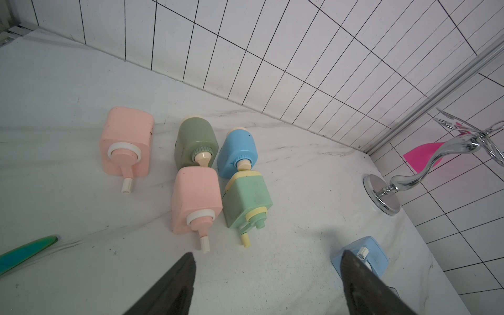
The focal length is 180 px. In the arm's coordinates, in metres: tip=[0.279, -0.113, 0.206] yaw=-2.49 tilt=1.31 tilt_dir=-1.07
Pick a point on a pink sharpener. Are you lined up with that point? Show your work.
Pink sharpener: pixel (128, 129)
Where the gripper would land if it went straight down: (182, 310)
Gap right in the picture ≈ -0.134 m
Gap up in the picture ≈ 0.159 m
Picture right, in the arm's axes = (cos(yaw), sin(yaw)) = (cos(-2.49), sin(-2.49)) = (-0.795, -0.606)
Picture up, in the arm's axes = (-sin(yaw), cos(yaw)) = (0.606, -0.795)
Move = gap right × picture right + gap up × picture up = -0.134 × (-0.795, -0.606) + 0.159 × (0.606, -0.795) = (0.203, -0.045) m
Goal = tip + move = (0.279, -0.113) + (0.203, -0.045) = (0.482, -0.158) m
Length of the move = √(0.203² + (-0.045)²) = 0.208 m
Lined up (within 0.02 m)? 0.208 ≥ 0.02, so no
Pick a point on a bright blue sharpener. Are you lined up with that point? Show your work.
Bright blue sharpener: pixel (366, 248)
Where the gripper would land if it went straight down: (182, 310)
Gap right in the picture ≈ 0.250 m
Gap up in the picture ≈ 0.079 m
Picture right, in the arm's axes = (cos(yaw), sin(yaw)) = (cos(-2.49), sin(-2.49)) = (-0.795, -0.606)
Picture up, in the arm's axes = (-sin(yaw), cos(yaw)) = (0.606, -0.795)
Move = gap right × picture right + gap up × picture up = 0.250 × (-0.795, -0.606) + 0.079 × (0.606, -0.795) = (-0.151, -0.214) m
Goal = tip + move = (0.279, -0.113) + (-0.151, -0.214) = (0.128, -0.327) m
Length of the move = √((-0.151)² + (-0.214)²) = 0.262 m
Lined up (within 0.02 m)? 0.262 ≥ 0.02, so no
